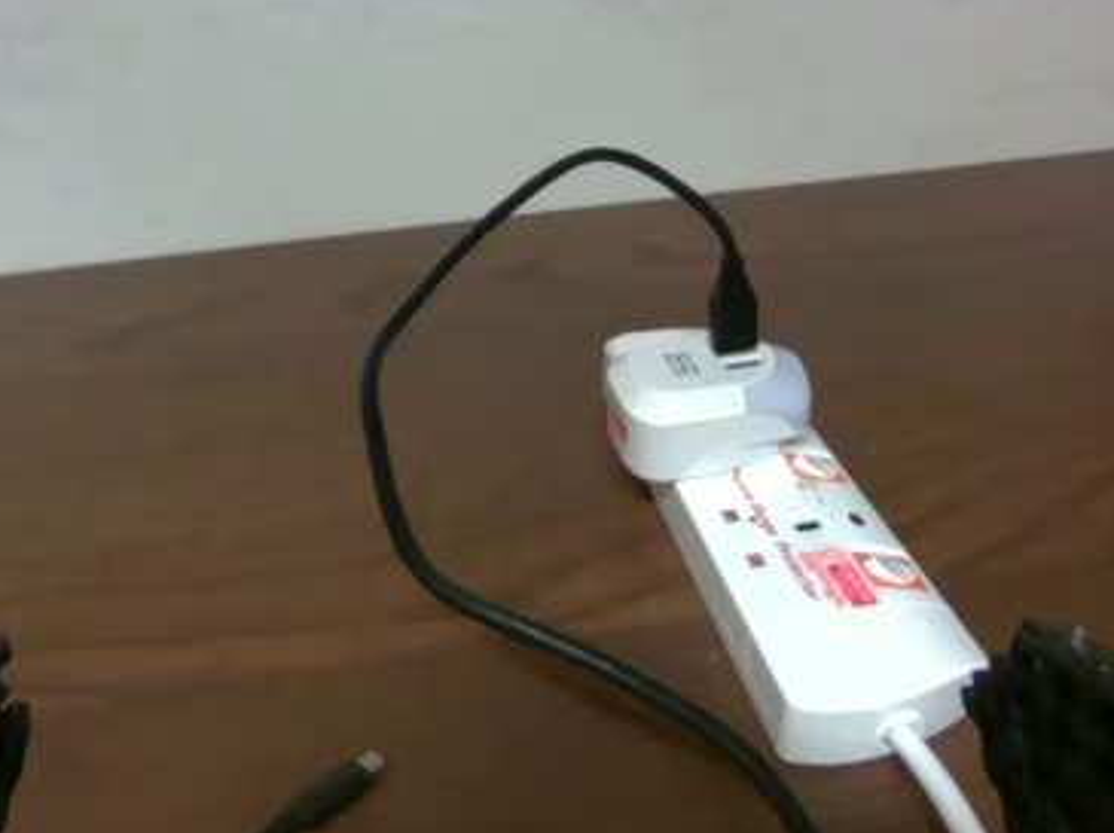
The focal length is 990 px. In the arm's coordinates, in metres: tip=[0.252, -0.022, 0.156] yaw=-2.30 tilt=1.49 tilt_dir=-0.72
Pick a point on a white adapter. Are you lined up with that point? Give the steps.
White adapter: at (685, 395)
Going straight down, the gripper lands: below the image
Offset right in the image ~ 0.061 m
Offset up in the image ~ 0.229 m
Image right, in the arm's axes = (cos(yaw), sin(yaw)) = (cos(-2.30), sin(-2.30)) = (-0.666, -0.746)
Image up, in the arm's axes = (-sin(yaw), cos(yaw)) = (0.746, -0.666)
Move = offset right * image right + offset up * image up = 0.061 * (-0.666, -0.746) + 0.229 * (0.746, -0.666) = (0.130, -0.198) m
New position = tip + move = (0.252, -0.022) + (0.130, -0.198) = (0.382, -0.220) m
Length of the move = sqrt(0.130**2 + (-0.198)**2) = 0.237 m
Lined up (within 0.02 m)? 0.237 >= 0.02, so no
